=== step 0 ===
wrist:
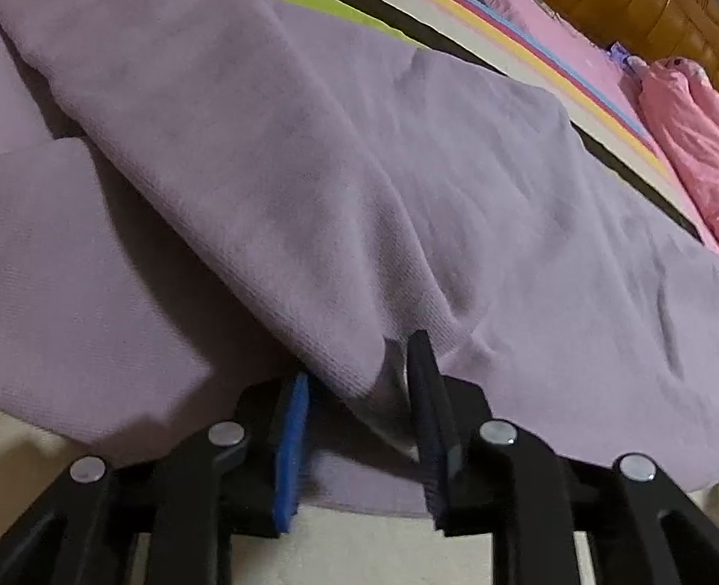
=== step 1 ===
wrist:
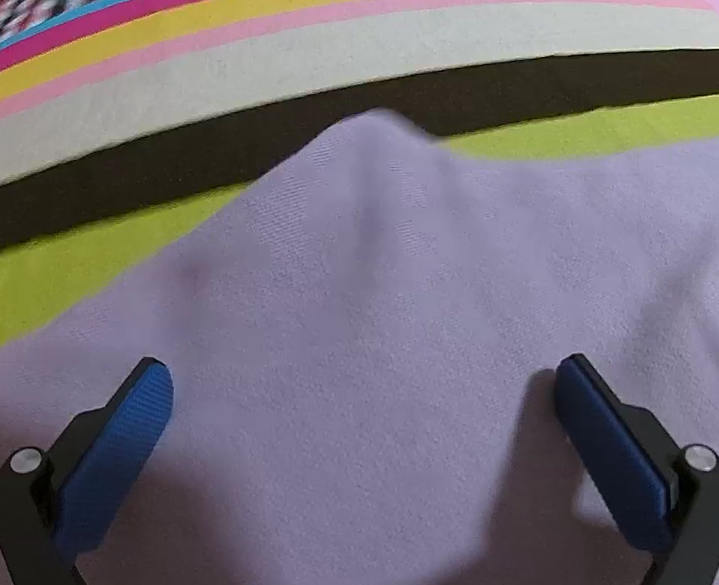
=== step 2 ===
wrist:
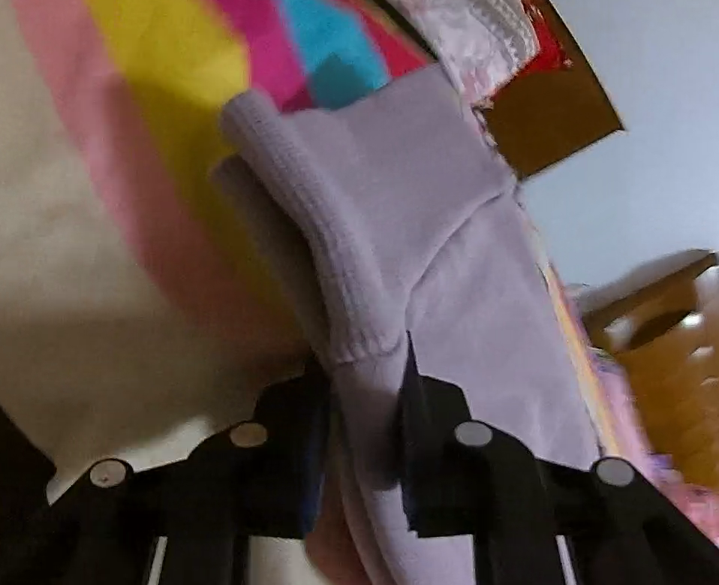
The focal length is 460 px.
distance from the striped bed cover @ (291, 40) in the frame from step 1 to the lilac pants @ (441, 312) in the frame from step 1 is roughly 17.1 cm
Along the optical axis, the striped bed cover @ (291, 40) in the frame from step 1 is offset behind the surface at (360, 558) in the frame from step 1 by 11.7 cm.
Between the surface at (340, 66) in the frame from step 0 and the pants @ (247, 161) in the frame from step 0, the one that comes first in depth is the pants @ (247, 161) in the frame from step 0.
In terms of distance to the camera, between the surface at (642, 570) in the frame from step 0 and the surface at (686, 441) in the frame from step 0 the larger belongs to the surface at (686, 441) in the frame from step 0.
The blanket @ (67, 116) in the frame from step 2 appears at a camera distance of 9.3 cm.
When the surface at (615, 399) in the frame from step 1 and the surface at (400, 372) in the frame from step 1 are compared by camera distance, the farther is the surface at (400, 372) in the frame from step 1.
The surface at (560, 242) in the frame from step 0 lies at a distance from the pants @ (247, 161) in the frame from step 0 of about 16.6 cm.
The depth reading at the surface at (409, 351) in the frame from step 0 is 11.3 cm.
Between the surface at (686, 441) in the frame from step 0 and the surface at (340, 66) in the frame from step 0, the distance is 26.3 cm.
